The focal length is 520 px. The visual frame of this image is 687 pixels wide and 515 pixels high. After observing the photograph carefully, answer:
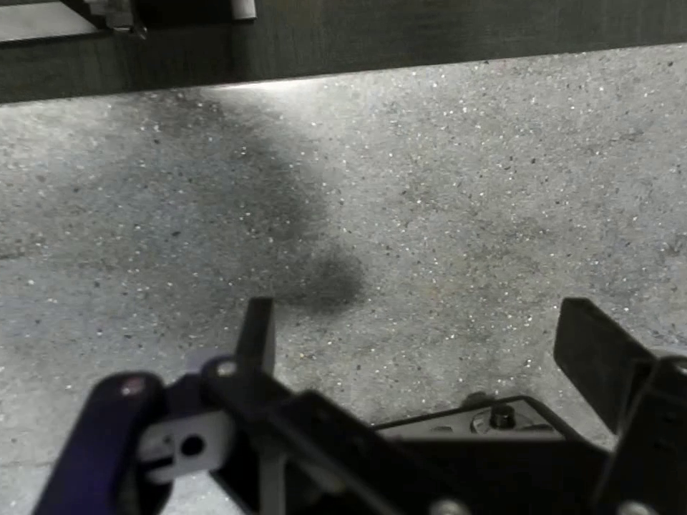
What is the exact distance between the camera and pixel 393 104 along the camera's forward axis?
39.7 centimetres

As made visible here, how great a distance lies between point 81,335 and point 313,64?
1.090 m

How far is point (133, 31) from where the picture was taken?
1180mm

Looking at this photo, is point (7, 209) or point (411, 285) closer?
point (7, 209)

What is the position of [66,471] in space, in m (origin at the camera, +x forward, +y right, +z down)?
(0.082, -0.045, 0.035)

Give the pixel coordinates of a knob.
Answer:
[502,417]

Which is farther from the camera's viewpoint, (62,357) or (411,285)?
(411,285)

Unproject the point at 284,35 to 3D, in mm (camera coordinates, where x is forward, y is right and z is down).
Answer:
(1284, -146, -546)

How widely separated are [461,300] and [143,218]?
27.2cm

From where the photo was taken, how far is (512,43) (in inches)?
56.80

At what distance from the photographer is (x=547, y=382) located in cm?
52.0

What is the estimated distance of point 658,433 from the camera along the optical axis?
9.1 centimetres

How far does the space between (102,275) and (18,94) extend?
1.049 meters

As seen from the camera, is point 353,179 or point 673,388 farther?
point 353,179

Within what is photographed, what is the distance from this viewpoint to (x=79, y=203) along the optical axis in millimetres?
357

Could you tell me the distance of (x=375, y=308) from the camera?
1.452 ft

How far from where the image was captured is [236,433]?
0.109 m

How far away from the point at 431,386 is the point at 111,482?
42.8cm
